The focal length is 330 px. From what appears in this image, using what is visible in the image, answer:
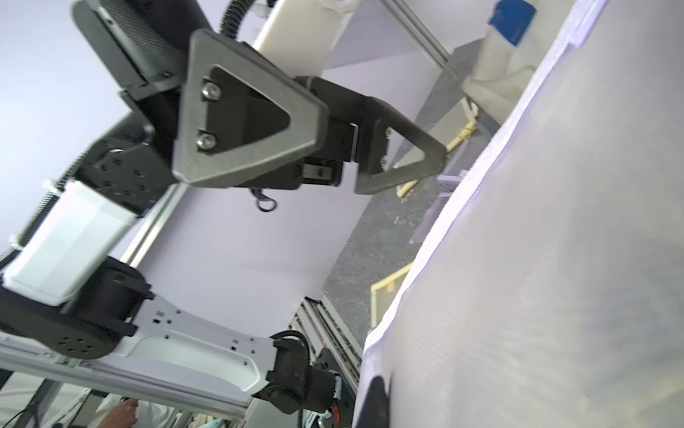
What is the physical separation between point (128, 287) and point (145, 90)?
28.8 centimetres

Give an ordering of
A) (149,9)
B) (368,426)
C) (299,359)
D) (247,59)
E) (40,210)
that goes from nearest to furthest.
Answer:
(368,426) → (247,59) → (149,9) → (40,210) → (299,359)

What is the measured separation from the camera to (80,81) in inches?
26.27

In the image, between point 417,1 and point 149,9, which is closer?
point 149,9

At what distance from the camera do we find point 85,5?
0.596 feet

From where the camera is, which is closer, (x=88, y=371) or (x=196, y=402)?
(x=88, y=371)

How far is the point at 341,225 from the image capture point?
2.773 ft

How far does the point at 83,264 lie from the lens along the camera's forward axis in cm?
30.6

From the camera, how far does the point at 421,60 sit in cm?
85.5

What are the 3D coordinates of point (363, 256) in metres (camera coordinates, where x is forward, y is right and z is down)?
(0.727, 0.053, 0.087)

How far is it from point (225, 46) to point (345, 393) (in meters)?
0.552

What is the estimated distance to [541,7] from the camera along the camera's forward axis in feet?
0.946

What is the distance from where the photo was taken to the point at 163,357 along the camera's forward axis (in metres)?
0.443

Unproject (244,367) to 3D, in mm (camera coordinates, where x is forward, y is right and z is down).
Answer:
(483, -132, 201)

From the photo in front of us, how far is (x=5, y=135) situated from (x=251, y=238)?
1.436 ft

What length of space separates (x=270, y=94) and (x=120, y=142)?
16.0 centimetres

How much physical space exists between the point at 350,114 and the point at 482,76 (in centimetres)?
12.4

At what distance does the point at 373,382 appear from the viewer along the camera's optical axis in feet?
0.230

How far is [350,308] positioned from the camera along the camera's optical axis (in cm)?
67.9

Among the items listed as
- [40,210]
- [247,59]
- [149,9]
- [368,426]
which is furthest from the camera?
[40,210]

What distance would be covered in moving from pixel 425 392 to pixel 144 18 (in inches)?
8.40

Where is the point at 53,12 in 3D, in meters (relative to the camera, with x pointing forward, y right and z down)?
(0.639, -0.494, -0.326)

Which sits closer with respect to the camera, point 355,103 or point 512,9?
point 355,103
